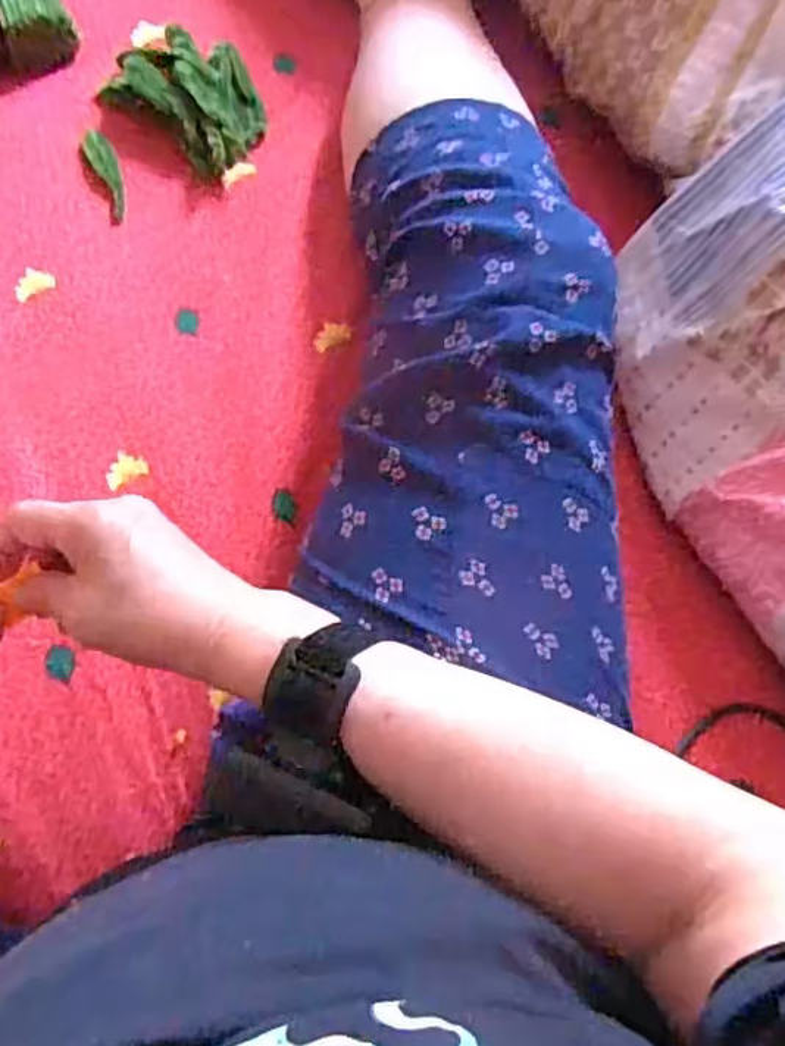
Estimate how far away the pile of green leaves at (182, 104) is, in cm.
60.4
